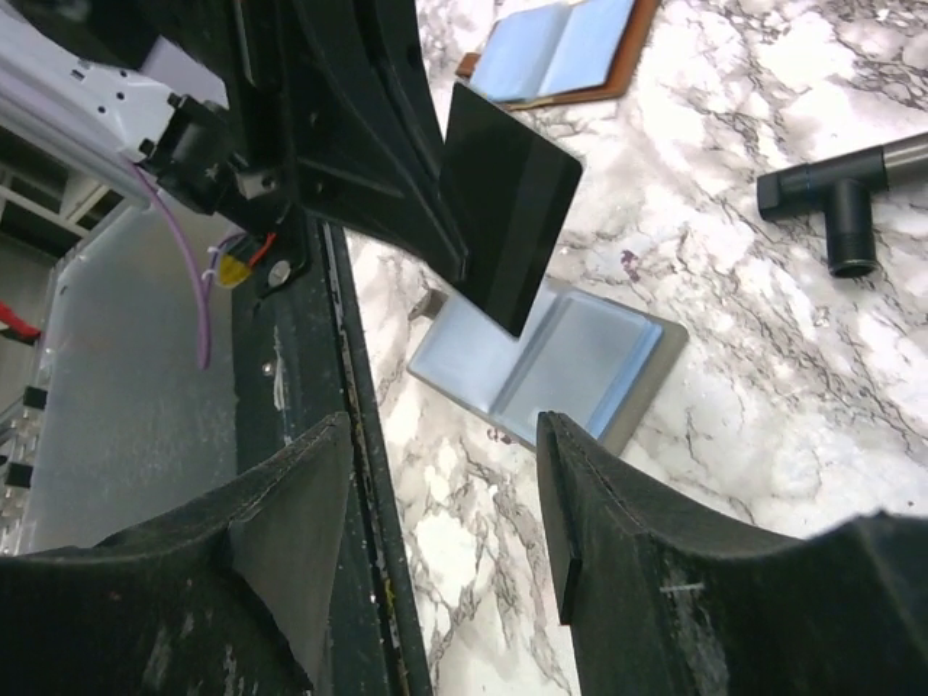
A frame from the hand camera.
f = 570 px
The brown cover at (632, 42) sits 15.1 inches from the gripper's fingertips.
